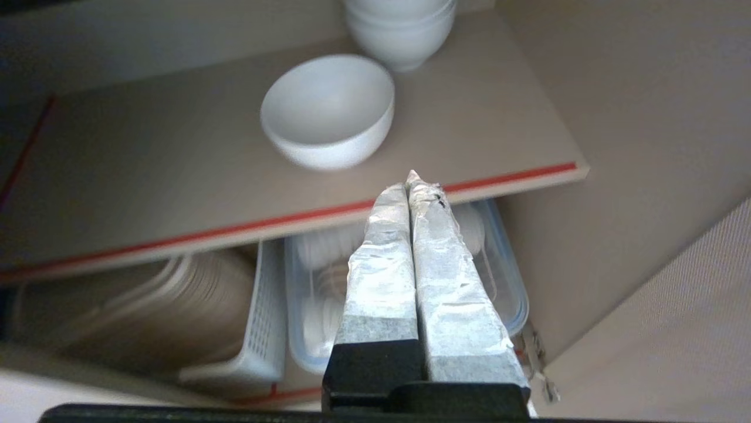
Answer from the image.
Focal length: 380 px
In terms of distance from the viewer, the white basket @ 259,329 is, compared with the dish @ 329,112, farther.
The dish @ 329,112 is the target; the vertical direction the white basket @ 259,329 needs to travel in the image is up.
